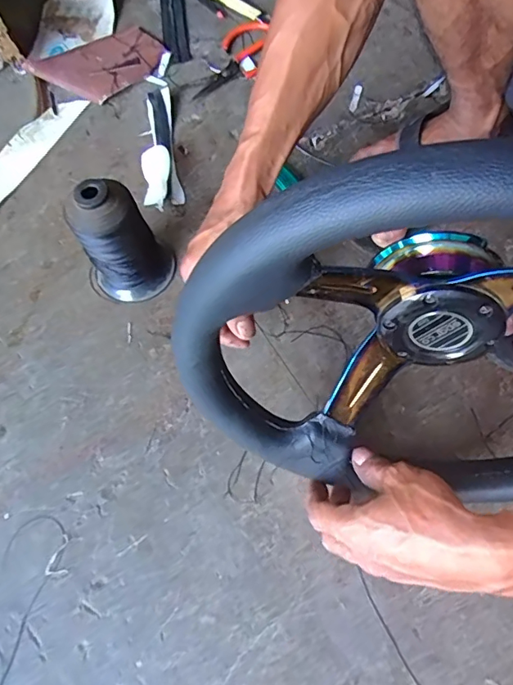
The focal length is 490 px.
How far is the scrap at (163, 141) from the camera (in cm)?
58.2
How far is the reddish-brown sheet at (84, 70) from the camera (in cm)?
63.3
